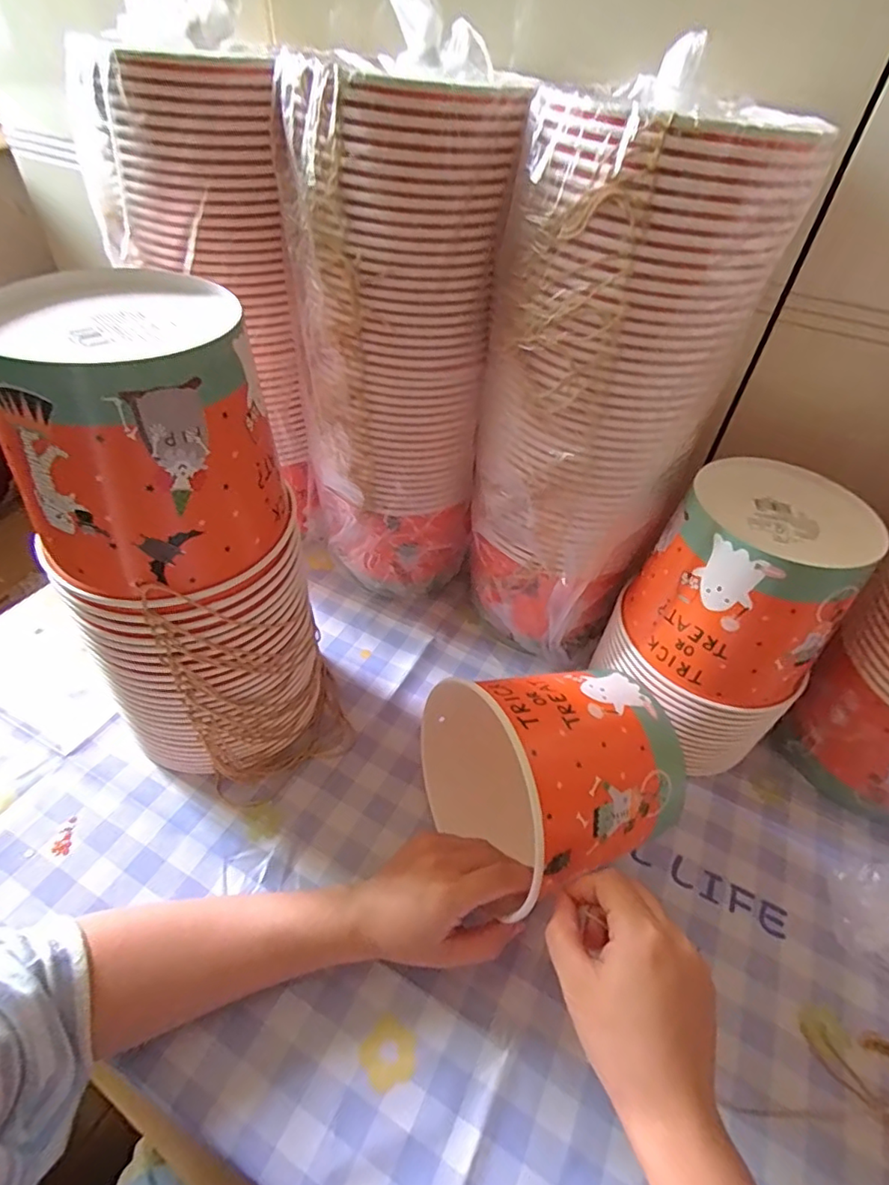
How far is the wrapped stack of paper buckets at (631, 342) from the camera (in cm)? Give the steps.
Edge pixels: (746, 103), (500, 631)
Real span ≈ 45.6 cm
Span in pixels = √((746 − 500)² + (631 − 103)²) = 582 px
Focal length ≈ 560 px
Depth = focal length × real span / span in pixels = 560 × 45.6 / 582 = 43.9 cm
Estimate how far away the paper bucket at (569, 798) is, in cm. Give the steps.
Edge pixels: (423, 783), (685, 783)
Real span ≈ 19.5 cm
Span in pixels = 685 − 423 = 262 px
Depth = focal length × real span / span in pixels = 560 × 19.5 / 262 = 41.7 cm
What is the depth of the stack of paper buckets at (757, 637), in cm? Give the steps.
Edge pixels: (861, 501), (688, 775)
Real span ≈ 27.3 cm
Span in pixels = √((861 − 688)² + (775 − 501)²) = 324 px
Depth = focal length × real span / span in pixels = 560 × 27.3 / 324 = 47.2 cm
